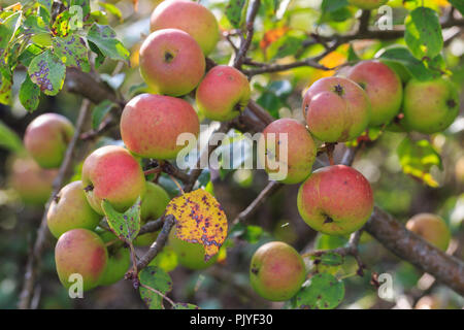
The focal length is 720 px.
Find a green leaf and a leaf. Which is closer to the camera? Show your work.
Green leaf: at (424, 33), depth ≈ 50.7 cm
Leaf: at (199, 220), depth ≈ 43.6 cm
Comparison: 43.6 < 50.7
Closer: leaf
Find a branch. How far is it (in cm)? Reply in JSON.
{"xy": [42, 227], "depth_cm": 66.6}
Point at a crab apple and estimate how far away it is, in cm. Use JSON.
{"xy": [157, 125], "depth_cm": 42.9}
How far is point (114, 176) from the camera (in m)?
0.432
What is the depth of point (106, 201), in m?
0.424
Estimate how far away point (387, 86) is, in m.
0.505
